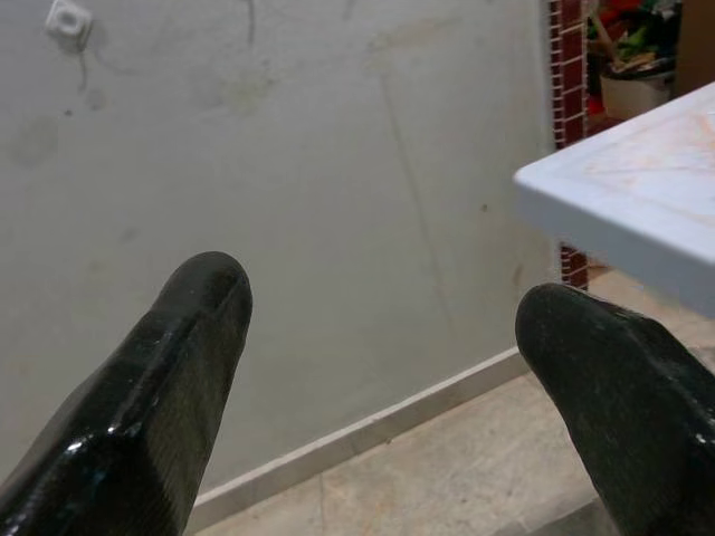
depth at the point at <482, 217> = 0.931 metres
which farther the point at <446, 269> or the point at <694, 156> = the point at <446, 269>
the point at <434, 469> camera range = 1.010 metres
